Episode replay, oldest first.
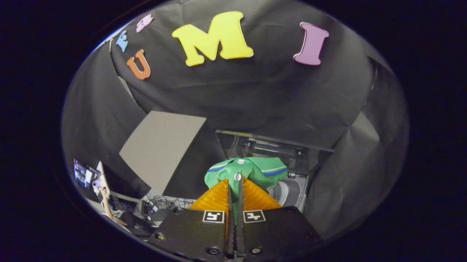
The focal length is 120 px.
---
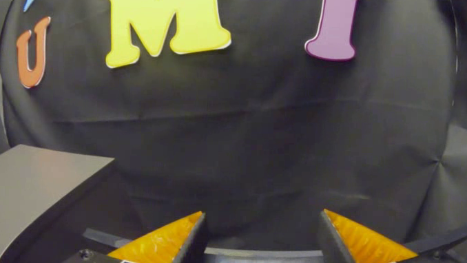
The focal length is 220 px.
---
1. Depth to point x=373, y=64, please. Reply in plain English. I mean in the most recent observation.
It's roughly 0.465 m from the lens.
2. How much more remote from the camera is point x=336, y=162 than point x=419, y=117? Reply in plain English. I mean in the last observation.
Looks like 0.187 m.
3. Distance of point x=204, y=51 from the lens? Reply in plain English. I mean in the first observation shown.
About 0.404 m.
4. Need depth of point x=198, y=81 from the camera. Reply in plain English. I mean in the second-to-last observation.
Point x=198, y=81 sits about 0.609 m away.
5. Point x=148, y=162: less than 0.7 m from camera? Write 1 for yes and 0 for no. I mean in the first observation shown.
1
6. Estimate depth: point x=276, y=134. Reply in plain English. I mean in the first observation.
The depth is 0.988 m.
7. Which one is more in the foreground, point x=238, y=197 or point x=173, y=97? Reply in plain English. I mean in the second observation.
Point x=173, y=97.
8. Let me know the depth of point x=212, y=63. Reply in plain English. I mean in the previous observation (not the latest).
0.476 m.
